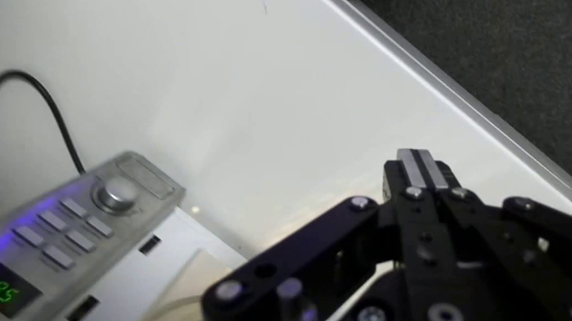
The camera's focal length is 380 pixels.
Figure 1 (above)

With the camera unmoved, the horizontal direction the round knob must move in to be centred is right.
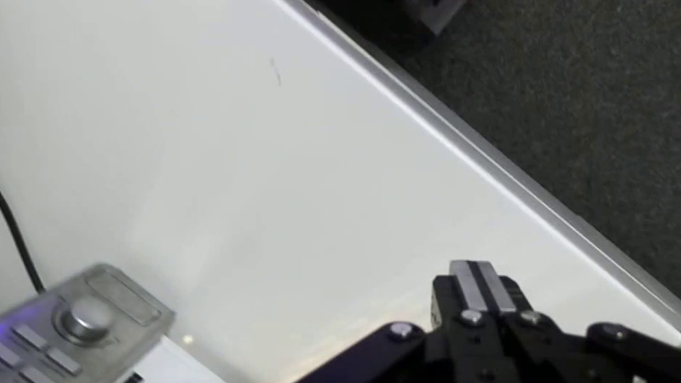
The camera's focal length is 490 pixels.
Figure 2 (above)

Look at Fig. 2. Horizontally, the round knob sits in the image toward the left.
